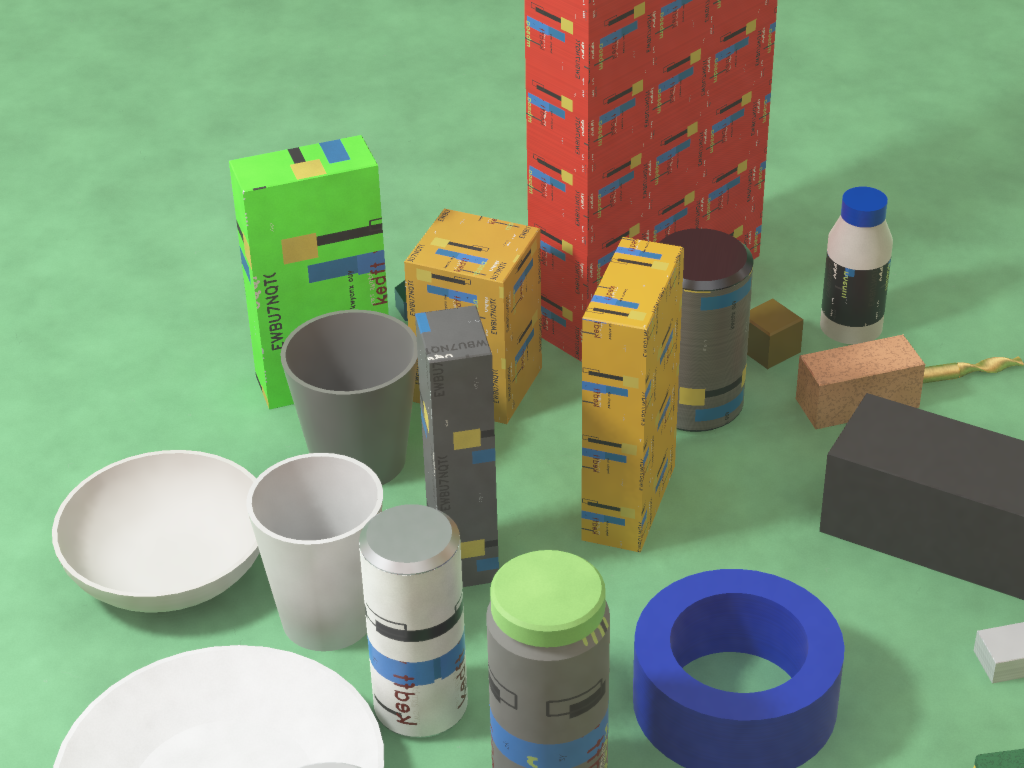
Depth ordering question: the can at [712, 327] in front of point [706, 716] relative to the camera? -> No.
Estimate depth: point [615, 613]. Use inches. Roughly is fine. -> 47 in.
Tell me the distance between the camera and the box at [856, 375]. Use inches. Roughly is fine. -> 51 in.
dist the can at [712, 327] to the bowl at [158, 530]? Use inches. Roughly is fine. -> 14 in.
